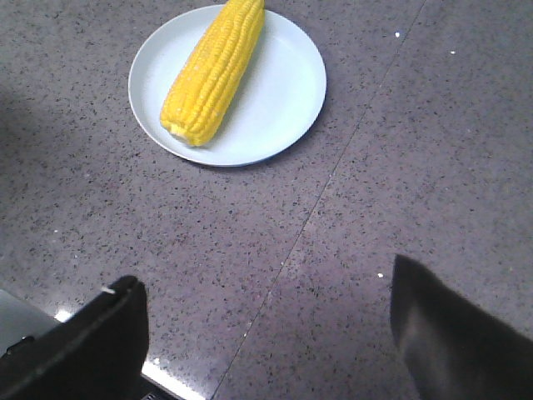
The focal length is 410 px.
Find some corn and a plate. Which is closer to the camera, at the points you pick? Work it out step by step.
Corn: pixel (201, 95), depth ≈ 34.4 cm
Plate: pixel (278, 100), depth ≈ 39.7 cm
Depths: 34.4 < 39.7
Closer to the camera: corn
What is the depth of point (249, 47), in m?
0.380
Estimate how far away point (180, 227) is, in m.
0.346
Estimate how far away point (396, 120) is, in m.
0.391
